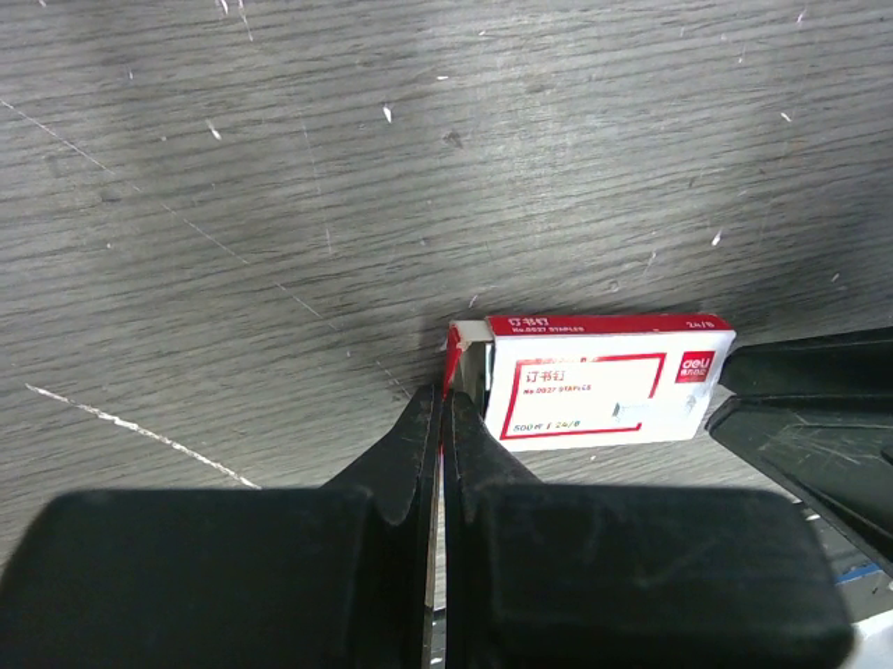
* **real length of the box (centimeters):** 7.7
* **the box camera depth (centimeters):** 14.0
